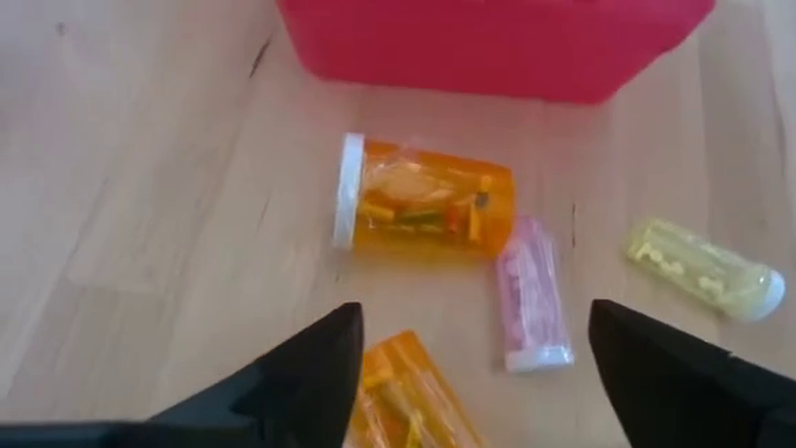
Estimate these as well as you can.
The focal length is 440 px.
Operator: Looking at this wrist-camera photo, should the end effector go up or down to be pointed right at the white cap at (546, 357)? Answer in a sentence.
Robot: It's down.
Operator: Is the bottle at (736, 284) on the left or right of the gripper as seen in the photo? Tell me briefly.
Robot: right
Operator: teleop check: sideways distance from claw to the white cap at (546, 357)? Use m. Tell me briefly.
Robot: Roughly 0.029 metres right.
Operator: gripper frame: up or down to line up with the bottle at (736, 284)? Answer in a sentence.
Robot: The gripper should go down.
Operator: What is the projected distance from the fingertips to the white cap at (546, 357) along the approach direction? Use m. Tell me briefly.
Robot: The white cap at (546, 357): 0.044 metres.
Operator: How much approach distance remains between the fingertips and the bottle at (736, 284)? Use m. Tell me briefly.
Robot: Roughly 0.082 metres ahead of the tips.
